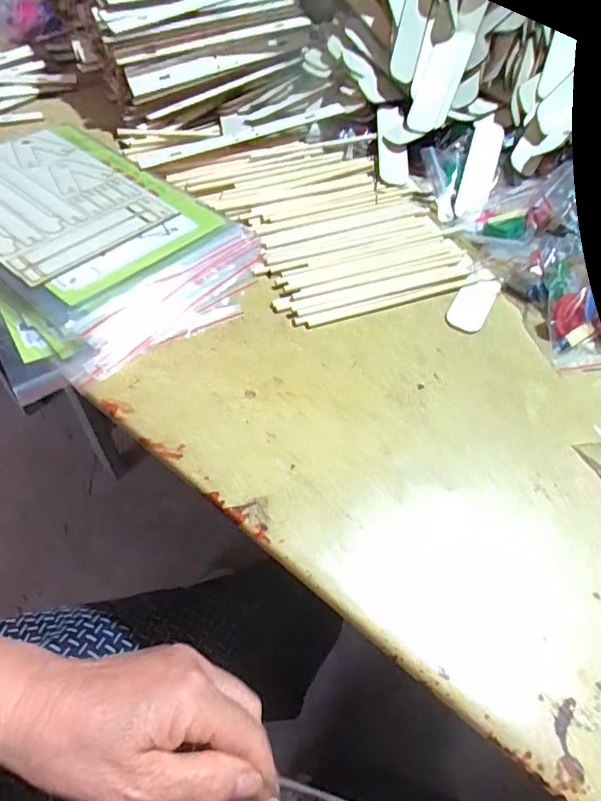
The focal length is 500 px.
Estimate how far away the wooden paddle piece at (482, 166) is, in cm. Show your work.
Edge pixels: (492, 114), (465, 218)
Physical size ≈ 10.0 cm
Apparent size = √((492 - 465)² + (218 - 114)²) = 107 px
Depth = focal length × physical size / apparent size = 500 × 10.0 / 107 = 46.7 cm
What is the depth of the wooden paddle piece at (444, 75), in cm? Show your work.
Edge pixels: (460, 31), (421, 133)
Physical size ≈ 10.6 cm
Apparent size = √((460 - 421)² + (133 - 31)²) = 109 px
Depth = focal length × physical size / apparent size = 500 × 10.6 / 109 = 48.6 cm
